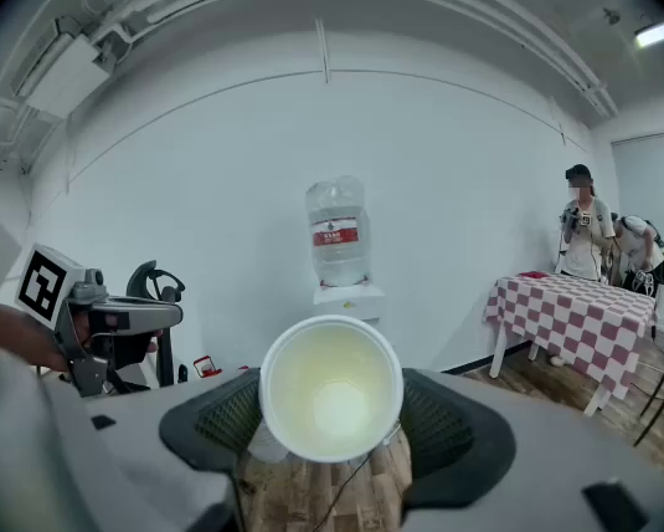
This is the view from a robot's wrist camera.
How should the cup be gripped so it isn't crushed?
Gently, by its sides, kept upright

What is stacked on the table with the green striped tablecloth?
The tablecloth is not green and striped; it has a pink and white checkered pattern.

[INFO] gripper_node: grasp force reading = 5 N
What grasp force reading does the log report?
The log reports a grasp force reading of 5 N.

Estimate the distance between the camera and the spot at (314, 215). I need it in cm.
75.3 cm

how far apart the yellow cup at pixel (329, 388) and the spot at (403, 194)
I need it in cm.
100.6 cm

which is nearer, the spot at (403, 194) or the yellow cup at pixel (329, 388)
The yellow cup at pixel (329, 388)

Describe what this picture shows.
A wrist-mounted view shows a gripper holding a cup in front of a water dispenser against a white wall, with people standing near a covered table on the right.

